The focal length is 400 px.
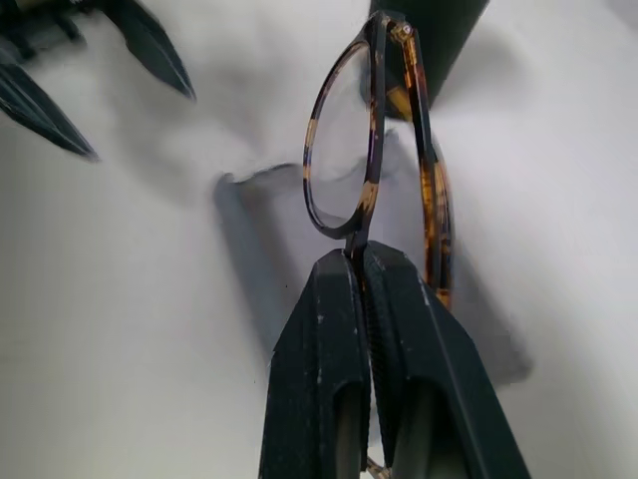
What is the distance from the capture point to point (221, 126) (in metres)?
0.256

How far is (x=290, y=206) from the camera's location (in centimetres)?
23.2

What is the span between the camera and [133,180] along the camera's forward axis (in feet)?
0.752

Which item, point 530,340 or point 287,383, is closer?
point 287,383

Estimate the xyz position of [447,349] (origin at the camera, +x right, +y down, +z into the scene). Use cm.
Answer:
(2.1, 1.7, 6.2)

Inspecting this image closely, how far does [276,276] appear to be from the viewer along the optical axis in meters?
0.208

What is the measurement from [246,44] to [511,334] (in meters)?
0.270

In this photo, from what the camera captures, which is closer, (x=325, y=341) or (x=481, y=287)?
(x=325, y=341)

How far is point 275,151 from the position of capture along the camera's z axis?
0.251 m

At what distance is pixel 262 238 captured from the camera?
0.718 ft

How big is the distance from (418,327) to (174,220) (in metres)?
0.184

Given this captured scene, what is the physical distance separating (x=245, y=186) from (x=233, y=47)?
0.423 feet

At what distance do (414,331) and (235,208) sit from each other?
17.8 cm

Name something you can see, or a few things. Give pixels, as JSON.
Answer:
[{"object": "glasses", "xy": [343, 170]}]

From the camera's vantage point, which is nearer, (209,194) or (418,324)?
(418,324)

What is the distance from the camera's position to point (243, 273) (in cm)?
20.7

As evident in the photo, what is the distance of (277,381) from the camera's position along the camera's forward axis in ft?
0.200

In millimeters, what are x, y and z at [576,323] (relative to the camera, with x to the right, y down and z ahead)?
(145, 47, 216)
